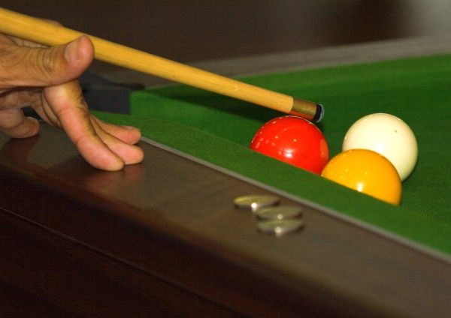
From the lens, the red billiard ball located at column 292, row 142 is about 27.6 in away.
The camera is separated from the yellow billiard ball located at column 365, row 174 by 24.7 in.
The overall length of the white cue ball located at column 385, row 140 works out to 2.0 in.
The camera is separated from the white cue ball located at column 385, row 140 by 28.4 in.
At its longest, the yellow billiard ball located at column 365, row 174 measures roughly 1.9 in.
